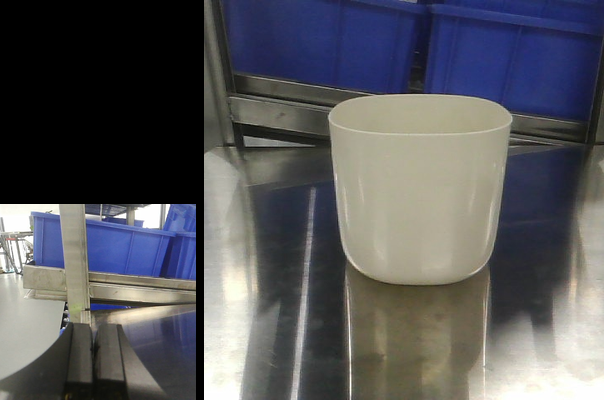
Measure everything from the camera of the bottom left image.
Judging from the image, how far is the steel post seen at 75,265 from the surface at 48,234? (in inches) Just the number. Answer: 6.3
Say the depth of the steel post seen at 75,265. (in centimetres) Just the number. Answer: 52.4
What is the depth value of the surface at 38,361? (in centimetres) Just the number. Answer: 8.1
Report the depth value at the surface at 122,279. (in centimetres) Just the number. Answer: 59.9
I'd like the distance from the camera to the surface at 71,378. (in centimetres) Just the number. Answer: 7.3
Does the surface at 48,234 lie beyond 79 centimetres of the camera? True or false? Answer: False
